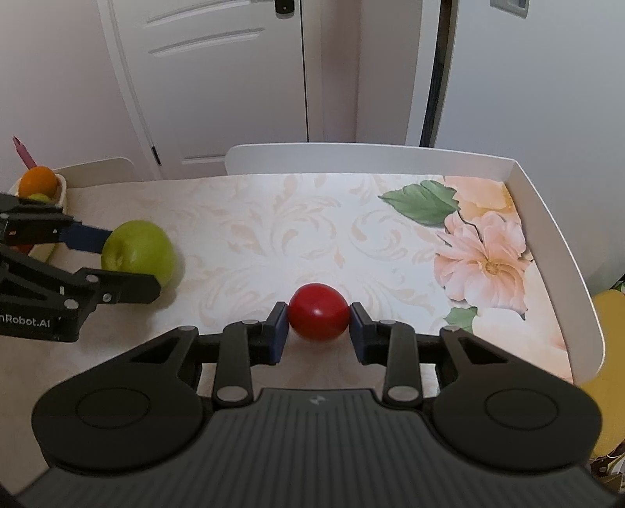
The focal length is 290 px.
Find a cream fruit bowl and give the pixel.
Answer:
(60, 192)

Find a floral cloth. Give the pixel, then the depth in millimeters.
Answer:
[484, 254], 199 millimeters

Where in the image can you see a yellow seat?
(608, 374)

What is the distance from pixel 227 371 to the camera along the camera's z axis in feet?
0.217

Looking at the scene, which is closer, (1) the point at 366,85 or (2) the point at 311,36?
(1) the point at 366,85

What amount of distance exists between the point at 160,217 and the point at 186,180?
0.161ft

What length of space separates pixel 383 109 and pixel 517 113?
245 mm

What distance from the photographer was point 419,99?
0.265m

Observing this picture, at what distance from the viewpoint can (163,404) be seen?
4.8cm

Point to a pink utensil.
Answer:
(24, 150)

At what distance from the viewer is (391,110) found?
1.242ft

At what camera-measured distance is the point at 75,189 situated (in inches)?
10.70

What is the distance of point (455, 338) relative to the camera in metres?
0.080

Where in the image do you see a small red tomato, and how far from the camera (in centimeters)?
(318,317), 13.1 centimeters

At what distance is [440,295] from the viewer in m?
0.180

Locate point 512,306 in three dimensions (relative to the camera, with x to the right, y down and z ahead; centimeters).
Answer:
(13.9, 4.7, 16.8)

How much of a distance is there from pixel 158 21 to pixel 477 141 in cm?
116.8

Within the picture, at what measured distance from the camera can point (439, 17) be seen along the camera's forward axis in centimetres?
19.8

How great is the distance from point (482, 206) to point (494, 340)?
12.4 centimetres

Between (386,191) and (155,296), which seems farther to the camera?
(386,191)

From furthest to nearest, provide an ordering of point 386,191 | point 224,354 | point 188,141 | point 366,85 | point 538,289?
point 188,141, point 366,85, point 386,191, point 538,289, point 224,354

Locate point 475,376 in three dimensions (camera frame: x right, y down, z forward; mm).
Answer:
(39, 33, 57)
